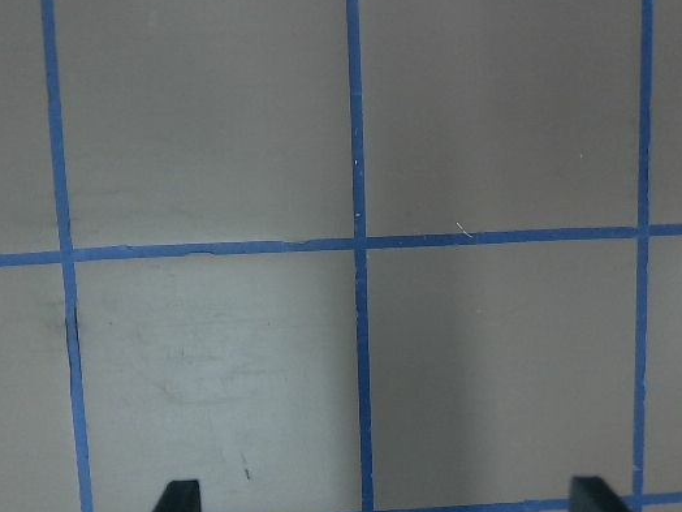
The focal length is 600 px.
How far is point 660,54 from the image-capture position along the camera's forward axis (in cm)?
50.5

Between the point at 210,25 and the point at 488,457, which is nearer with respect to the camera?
the point at 210,25

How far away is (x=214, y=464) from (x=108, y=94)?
320 millimetres

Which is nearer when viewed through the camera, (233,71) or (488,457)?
(233,71)

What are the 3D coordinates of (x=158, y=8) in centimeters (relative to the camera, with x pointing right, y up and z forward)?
(-14.5, 19.7, 48.3)

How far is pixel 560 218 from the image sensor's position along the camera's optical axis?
51.1 centimetres

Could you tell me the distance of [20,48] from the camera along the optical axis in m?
0.479

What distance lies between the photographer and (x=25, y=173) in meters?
0.487

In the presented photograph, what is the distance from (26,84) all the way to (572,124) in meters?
0.445

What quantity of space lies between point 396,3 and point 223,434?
38.6 cm

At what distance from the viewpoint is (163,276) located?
0.498 metres

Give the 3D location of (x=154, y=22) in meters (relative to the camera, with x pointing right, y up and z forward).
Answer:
(-0.149, 0.186, 0.483)

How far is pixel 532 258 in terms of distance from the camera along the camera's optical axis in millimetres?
513

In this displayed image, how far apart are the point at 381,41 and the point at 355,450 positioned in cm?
34.4

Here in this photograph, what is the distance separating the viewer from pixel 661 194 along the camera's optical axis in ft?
1.686

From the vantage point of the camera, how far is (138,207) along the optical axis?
0.493 m

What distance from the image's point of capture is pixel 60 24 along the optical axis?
0.480 m

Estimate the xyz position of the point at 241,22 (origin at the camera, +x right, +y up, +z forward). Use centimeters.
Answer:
(-8.0, 18.7, 48.7)

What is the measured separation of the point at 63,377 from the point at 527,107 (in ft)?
1.470

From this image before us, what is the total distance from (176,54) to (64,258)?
0.190 m
